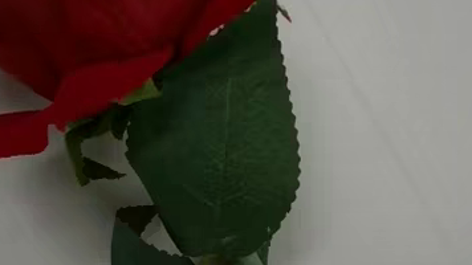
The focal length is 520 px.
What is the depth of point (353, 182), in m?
0.200
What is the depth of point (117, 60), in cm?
11.2
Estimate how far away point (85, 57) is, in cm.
11.2
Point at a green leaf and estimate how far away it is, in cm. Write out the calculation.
Position in the image: (220, 149)
Endpoints: (128, 139), (293, 117)
Span in the image = √((293 − 128)² + (139 − 117)²) = 166 px
True span ≈ 4.3 cm
Distance from the camera = focal length × true span / span in the image = 520 × 4.3 / 166 = 13.5 cm
